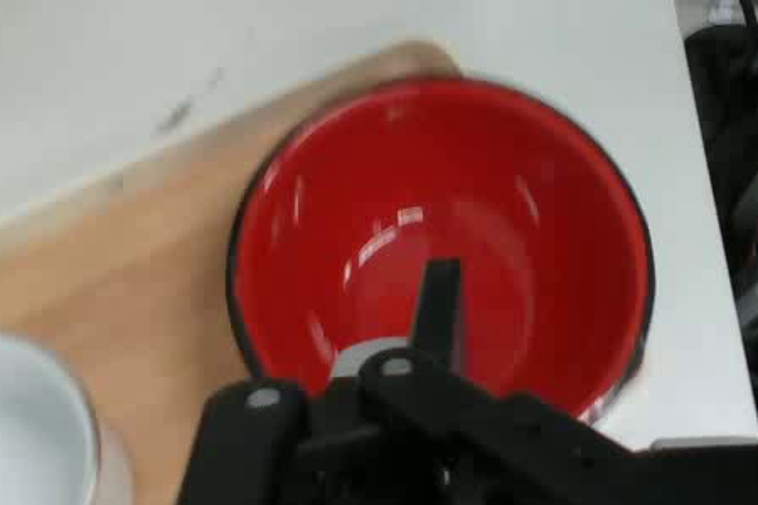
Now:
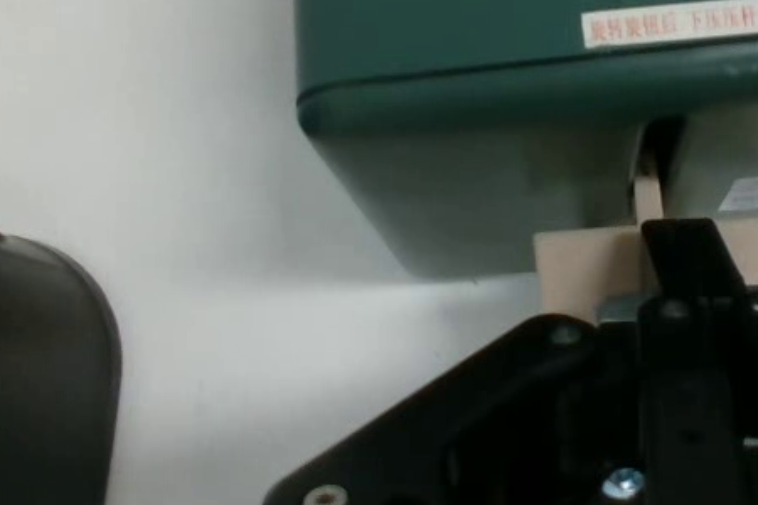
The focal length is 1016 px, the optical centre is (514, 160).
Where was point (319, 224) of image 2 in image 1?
out of view
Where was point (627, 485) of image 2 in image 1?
out of view
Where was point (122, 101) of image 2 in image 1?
out of view
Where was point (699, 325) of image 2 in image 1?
out of view
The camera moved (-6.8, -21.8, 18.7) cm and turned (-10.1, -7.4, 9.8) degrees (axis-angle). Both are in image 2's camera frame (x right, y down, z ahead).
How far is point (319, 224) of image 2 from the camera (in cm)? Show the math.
In image 1: out of view, so can't triangulate
Estimated depth: about 30.5 cm
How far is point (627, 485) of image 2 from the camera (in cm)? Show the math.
In image 1: out of view, so can't triangulate
Estimated depth: about 10.9 cm
